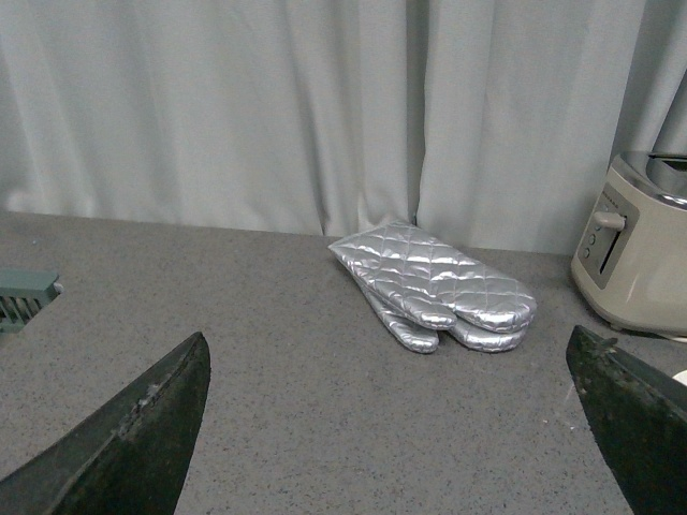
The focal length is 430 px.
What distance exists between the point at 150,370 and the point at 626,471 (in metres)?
0.093

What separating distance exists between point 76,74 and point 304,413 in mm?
562

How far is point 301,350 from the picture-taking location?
49.0 cm

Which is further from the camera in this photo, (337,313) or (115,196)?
(115,196)

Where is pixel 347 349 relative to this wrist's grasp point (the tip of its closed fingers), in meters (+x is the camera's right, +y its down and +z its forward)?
(-0.006, 0.080, 0.393)

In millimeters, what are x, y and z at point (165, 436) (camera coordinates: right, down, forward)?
(-32, 31, 77)

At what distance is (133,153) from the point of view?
662 millimetres

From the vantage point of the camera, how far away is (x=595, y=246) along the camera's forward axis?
21.12 inches

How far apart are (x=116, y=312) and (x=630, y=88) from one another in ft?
2.346

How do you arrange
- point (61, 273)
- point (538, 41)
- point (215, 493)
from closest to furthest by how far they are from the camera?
point (215, 493)
point (538, 41)
point (61, 273)

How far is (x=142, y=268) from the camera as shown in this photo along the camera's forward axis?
61.8 cm

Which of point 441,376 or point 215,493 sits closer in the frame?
point 215,493

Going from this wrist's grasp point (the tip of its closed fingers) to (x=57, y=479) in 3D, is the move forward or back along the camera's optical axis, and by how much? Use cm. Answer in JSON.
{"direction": "back", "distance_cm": 4.3}

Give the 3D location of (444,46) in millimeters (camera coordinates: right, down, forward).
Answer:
(123, -264, 517)

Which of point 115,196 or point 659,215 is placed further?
point 115,196

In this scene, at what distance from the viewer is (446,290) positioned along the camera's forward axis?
53.6 cm

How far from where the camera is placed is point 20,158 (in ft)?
2.273

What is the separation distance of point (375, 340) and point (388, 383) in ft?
0.220

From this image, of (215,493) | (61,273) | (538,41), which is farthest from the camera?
(61,273)

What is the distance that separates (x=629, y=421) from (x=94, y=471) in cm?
9.1

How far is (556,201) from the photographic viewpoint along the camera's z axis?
0.624 metres

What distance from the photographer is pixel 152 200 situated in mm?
708

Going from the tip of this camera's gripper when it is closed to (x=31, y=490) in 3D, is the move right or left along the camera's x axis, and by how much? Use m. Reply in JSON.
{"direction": "left", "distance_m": 0.053}

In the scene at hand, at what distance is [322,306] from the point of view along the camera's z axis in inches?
21.97

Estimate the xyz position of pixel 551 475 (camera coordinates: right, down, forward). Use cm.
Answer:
(18.1, 18.4, 36.9)

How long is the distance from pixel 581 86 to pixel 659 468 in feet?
1.909

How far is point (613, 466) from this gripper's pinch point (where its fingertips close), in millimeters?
52
